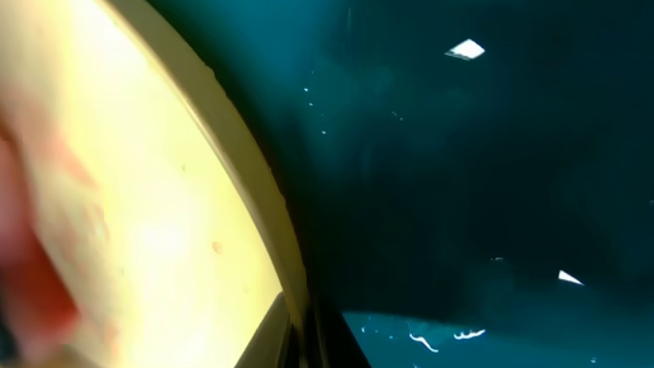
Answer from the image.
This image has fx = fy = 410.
distance between point 192,173 and point 86,284 (metres) = 0.083
point 208,241 depth (from camera) (metres) = 0.116
sensor-to-point 192,173 distance (metres) = 0.107
